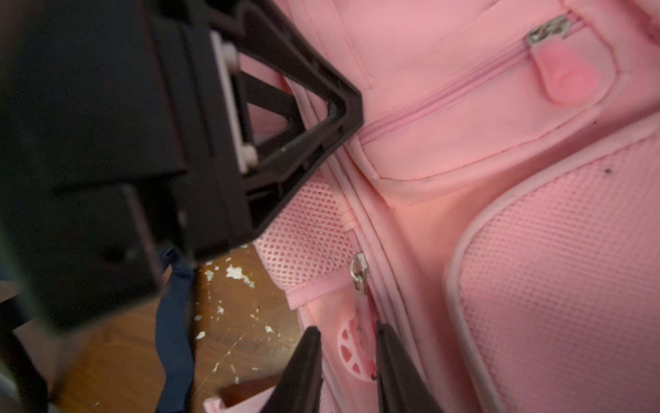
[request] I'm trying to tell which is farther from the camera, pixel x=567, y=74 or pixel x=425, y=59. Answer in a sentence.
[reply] Pixel x=425, y=59 is the farther one.
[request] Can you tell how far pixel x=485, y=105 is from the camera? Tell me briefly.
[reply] About 10.6 cm.
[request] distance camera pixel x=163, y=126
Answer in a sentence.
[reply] It's 4.9 cm away.
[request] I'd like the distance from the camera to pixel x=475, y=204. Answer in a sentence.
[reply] That's 11.3 cm.
